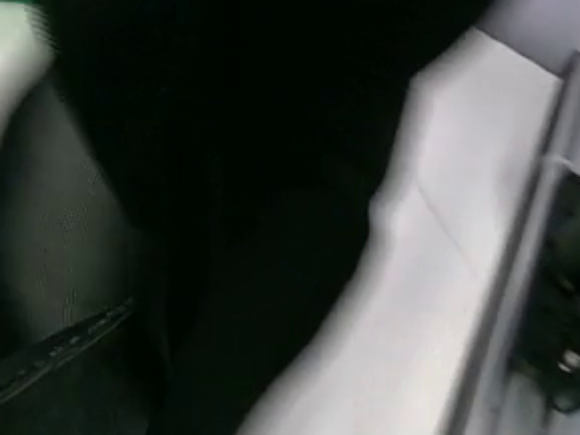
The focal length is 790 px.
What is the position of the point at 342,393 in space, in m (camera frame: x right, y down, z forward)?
(0.029, 0.094, 0.420)

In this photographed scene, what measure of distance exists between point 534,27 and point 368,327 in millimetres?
413

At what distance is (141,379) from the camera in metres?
0.145

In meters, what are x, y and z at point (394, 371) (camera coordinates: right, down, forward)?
(0.059, 0.087, 0.439)

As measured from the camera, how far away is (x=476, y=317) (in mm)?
483

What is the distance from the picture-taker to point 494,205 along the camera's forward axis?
1.816 ft

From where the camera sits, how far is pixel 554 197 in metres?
0.571

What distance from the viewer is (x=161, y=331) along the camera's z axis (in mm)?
155

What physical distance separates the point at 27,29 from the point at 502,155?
13.43 inches

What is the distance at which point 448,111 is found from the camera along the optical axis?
0.605 metres

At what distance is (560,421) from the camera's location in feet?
1.473

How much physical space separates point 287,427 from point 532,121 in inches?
14.31

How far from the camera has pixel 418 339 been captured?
0.458m

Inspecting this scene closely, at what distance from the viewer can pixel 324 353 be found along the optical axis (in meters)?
0.433

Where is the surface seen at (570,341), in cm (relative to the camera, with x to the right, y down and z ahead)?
(17.7, 7.9, 47.6)
